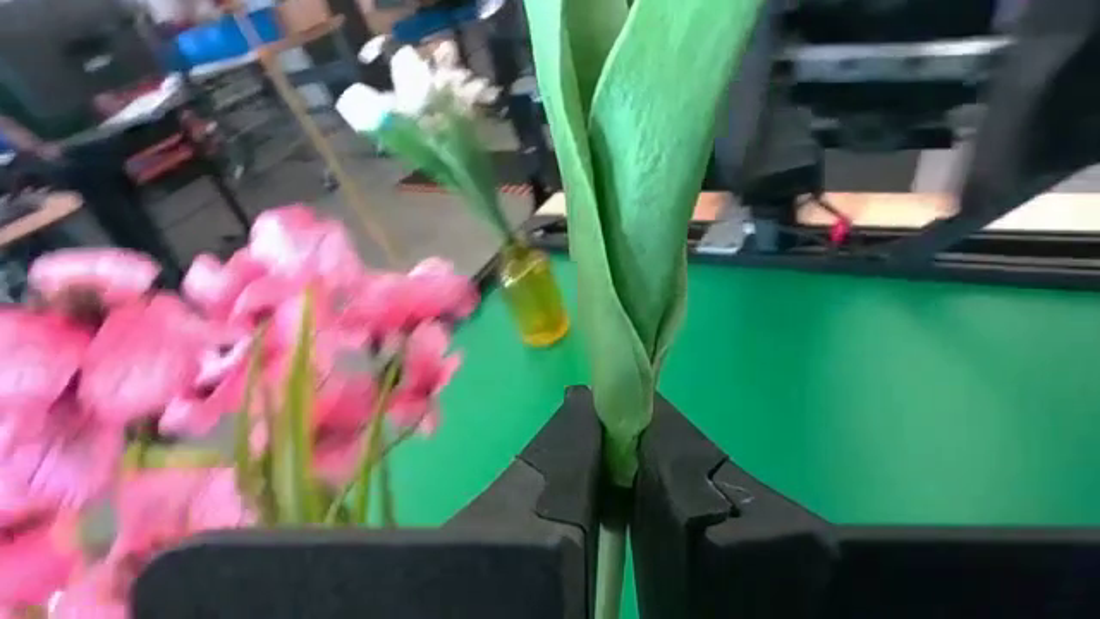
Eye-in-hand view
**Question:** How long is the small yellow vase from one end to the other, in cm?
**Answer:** 12.5 cm.

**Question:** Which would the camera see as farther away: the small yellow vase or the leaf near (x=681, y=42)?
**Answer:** The small yellow vase.

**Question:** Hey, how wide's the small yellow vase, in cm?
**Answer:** 6.0 cm.

